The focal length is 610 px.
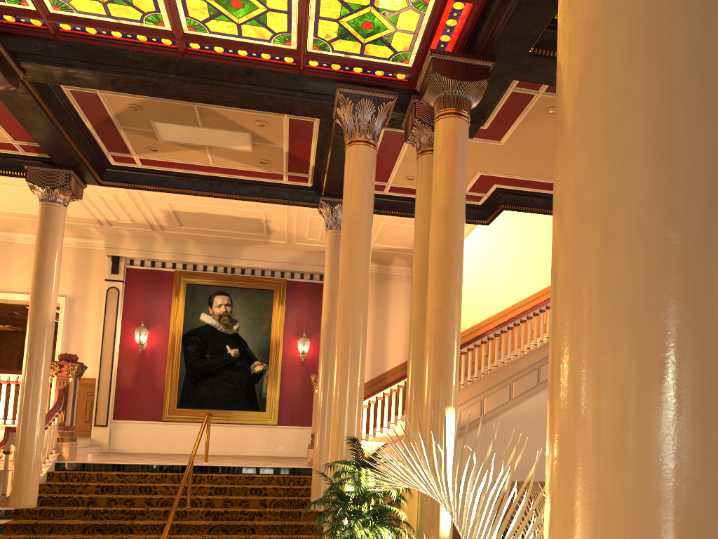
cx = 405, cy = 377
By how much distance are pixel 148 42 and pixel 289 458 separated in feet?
28.5

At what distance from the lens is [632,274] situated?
0.99 m

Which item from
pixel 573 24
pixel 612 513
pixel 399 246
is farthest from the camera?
pixel 399 246

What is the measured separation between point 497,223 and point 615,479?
15671 millimetres

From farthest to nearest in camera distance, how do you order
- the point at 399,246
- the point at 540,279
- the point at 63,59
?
the point at 540,279 → the point at 399,246 → the point at 63,59

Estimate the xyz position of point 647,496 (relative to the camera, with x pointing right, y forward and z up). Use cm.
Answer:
(38, 95, -18)

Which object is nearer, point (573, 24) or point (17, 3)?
point (573, 24)

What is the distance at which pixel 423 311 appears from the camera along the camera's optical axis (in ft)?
22.0

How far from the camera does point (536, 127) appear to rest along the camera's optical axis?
7.95 meters

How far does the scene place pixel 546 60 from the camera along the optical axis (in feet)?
19.8

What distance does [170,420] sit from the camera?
13724 millimetres

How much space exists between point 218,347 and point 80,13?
864cm

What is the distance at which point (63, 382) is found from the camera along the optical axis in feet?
33.0

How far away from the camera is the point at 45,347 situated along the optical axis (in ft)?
29.2

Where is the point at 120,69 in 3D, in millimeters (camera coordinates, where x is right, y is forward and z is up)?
(-3106, 6520, 3295)

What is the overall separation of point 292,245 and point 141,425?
17.1 feet

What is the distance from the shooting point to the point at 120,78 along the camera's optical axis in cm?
660

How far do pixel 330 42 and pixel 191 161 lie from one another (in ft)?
12.8

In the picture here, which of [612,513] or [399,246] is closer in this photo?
[612,513]

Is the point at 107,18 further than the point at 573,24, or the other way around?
the point at 107,18

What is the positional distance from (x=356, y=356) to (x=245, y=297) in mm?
8570

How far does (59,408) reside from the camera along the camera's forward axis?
982 centimetres

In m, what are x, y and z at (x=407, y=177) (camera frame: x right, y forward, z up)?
(-0.03, 9.62, 3.17)
